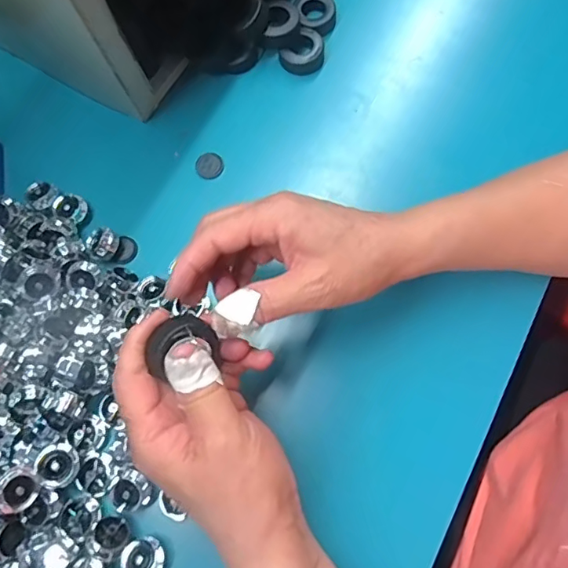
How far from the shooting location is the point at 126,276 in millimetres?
369

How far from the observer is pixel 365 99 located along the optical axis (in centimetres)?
40.7

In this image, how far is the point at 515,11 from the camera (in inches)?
17.32

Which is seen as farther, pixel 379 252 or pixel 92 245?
pixel 92 245

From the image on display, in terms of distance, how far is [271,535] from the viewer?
10.35 inches

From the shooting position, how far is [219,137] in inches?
16.03

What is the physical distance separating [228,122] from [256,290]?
0.629ft

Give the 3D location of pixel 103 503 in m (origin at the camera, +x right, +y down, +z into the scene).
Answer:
(-0.112, 0.135, 0.339)

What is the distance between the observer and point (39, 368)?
341mm

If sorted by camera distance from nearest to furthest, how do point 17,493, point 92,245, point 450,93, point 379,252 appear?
point 379,252
point 17,493
point 92,245
point 450,93

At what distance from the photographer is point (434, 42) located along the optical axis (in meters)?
0.417

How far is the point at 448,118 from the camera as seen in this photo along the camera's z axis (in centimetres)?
40.7

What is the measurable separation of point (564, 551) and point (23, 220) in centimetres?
39.1

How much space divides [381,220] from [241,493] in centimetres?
15.6

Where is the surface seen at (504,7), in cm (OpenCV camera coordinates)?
(19.7, -24.7, 43.8)

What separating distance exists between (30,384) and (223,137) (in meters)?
0.223

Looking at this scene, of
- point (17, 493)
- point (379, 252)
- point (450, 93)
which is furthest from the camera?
point (450, 93)

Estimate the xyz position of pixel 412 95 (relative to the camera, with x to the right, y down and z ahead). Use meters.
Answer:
(0.104, -0.154, 0.407)

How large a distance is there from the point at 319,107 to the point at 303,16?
82 millimetres

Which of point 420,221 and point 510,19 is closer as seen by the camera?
point 420,221

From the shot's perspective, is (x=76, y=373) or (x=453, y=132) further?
(x=453, y=132)

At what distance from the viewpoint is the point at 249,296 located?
0.911 feet

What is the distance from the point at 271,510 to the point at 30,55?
0.398 m
